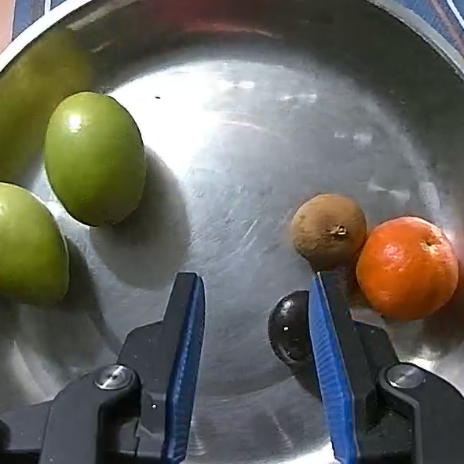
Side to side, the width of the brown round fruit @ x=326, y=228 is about 2.6 centimeters.
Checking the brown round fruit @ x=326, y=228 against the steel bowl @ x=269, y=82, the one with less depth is the brown round fruit.
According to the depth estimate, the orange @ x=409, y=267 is 14.4 centimeters from the camera.
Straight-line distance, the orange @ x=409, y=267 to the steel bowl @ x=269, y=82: 9.8 centimeters.
